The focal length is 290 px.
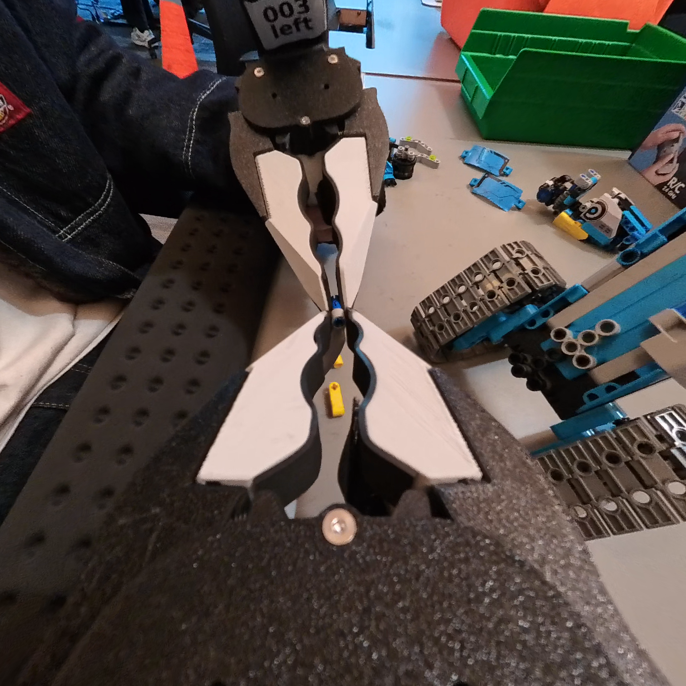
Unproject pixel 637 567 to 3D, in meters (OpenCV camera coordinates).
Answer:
(0.167, 0.127, 0.163)

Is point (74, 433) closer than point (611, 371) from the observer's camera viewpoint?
No

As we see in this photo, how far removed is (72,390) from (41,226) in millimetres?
126

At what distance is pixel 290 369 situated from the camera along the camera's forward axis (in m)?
0.095

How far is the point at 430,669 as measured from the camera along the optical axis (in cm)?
3.7

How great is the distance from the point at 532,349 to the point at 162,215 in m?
0.411

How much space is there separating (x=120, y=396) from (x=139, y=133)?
0.249 meters

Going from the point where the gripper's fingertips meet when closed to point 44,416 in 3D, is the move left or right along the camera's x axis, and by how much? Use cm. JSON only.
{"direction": "left", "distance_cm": 22.8}

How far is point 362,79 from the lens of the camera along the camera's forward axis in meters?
0.543

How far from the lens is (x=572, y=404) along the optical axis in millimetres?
152

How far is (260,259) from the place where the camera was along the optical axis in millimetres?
254

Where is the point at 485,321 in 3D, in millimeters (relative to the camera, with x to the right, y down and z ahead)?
(95, -15, 193)

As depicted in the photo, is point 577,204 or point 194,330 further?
point 577,204

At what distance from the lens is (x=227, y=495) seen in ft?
0.198

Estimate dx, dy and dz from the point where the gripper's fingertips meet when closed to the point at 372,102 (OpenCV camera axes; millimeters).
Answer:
(18, -125, 15)

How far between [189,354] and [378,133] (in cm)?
18.2

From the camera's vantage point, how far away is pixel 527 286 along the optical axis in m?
0.167

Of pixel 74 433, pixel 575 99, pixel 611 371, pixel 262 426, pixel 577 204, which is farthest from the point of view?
pixel 575 99

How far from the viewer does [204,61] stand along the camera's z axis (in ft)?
7.859

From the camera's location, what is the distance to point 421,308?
0.211m

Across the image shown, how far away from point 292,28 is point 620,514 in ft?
0.947

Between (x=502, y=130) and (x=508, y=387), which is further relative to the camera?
(x=502, y=130)

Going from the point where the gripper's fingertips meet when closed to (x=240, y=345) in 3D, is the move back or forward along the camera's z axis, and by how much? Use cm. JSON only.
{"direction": "forward", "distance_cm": 5.7}

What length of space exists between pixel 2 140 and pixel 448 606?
1.123 ft

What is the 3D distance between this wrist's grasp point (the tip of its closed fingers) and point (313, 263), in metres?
0.031

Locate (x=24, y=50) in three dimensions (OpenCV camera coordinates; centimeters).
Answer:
(-21.7, -20.0, 19.7)

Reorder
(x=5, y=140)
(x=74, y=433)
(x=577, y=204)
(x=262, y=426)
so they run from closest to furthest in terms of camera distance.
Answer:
(x=262, y=426), (x=74, y=433), (x=5, y=140), (x=577, y=204)
